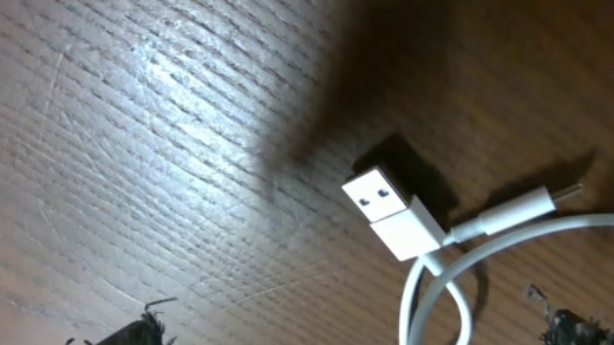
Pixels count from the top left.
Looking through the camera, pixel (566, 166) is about 0.102 metres away.
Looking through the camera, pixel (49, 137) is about 0.125 metres away.
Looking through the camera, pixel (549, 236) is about 0.113 metres away.
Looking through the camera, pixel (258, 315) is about 0.147 metres away.
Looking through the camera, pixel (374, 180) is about 0.105 metres away.
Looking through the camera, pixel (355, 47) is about 0.098 metres away.
